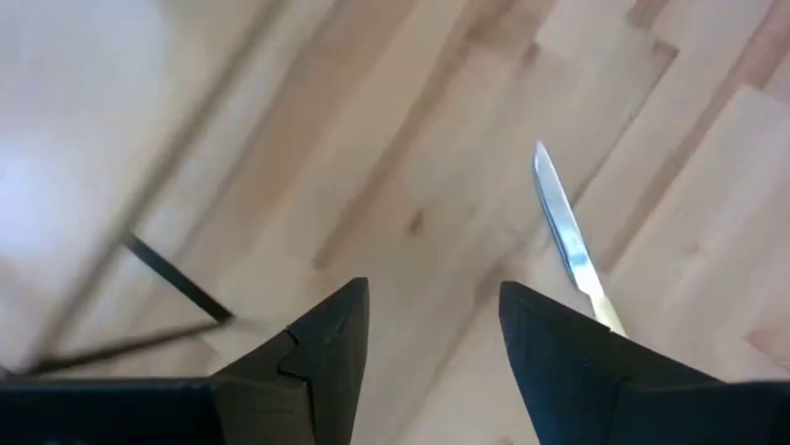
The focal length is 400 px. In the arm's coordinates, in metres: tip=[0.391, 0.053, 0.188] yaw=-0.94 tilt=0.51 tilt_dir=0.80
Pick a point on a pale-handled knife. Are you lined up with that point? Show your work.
Pale-handled knife: pixel (556, 204)
Going straight down, the gripper lands at: (438, 291)
Offset right in the image: about 0.082 m
Offset up in the image: about 0.058 m
Image right, in the arm's axes = (cos(yaw), sin(yaw)) = (cos(-0.94), sin(-0.94)) = (0.590, -0.808)
Image up, in the arm's axes = (-sin(yaw), cos(yaw)) = (0.808, 0.590)
Move = offset right * image right + offset up * image up = 0.082 * (0.590, -0.808) + 0.058 * (0.808, 0.590) = (0.095, -0.032) m
Goal = tip + move = (0.391, 0.053) + (0.095, -0.032) = (0.486, 0.021) m
Length of the move = sqrt(0.095^2 + (-0.032)^2) = 0.100 m
Lined up (within 0.02 m)? 0.100 >= 0.02, so no
